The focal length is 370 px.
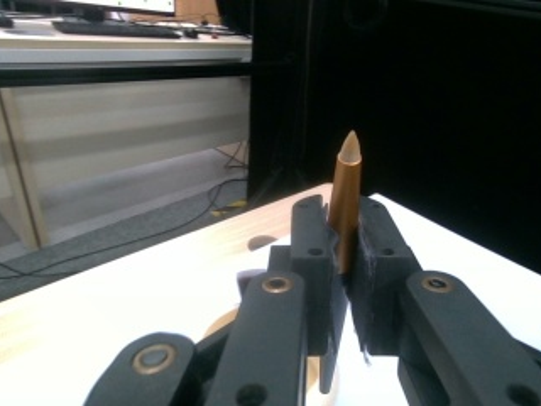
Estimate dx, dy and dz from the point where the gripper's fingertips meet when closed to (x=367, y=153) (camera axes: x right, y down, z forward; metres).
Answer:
(0.363, -0.203, 1.299)

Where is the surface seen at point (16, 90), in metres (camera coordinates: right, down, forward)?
(-0.772, -0.343, 1.179)

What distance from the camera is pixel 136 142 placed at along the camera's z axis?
1530 mm

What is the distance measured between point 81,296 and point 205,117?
139.8cm

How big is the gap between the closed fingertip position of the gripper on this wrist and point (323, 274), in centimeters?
3.7

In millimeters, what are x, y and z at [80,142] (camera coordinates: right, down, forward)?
(-681, -216, 1377)

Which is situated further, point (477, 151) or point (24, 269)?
point (24, 269)

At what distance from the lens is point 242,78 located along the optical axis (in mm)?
1765

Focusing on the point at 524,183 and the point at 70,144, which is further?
the point at 70,144

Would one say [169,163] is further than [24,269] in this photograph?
Yes

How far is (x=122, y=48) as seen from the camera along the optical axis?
1281 mm

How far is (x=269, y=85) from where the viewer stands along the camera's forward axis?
1362 mm

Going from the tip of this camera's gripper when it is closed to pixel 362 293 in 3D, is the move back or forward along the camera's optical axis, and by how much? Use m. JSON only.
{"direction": "back", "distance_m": 0.030}

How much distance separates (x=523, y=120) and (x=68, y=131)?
1.46m

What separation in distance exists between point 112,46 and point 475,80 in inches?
46.02

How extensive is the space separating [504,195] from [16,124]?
1.54 m

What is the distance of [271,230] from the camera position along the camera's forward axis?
0.55 m

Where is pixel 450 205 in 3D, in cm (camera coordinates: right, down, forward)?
(61.7, 0.9, 120.5)

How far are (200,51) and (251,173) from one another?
1.706 feet

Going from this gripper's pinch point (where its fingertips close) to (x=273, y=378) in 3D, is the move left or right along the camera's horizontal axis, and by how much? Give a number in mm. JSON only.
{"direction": "left", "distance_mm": 19}

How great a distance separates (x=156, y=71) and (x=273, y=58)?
45.3cm

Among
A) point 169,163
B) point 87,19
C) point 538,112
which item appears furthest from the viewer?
point 169,163

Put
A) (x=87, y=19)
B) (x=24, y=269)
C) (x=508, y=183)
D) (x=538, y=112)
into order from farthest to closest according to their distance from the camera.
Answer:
(x=87, y=19) > (x=24, y=269) > (x=508, y=183) > (x=538, y=112)

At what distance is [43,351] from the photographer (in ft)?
1.06

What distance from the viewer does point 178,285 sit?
0.40 metres

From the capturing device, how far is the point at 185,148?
67.43 inches

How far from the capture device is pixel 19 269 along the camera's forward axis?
4.430 feet
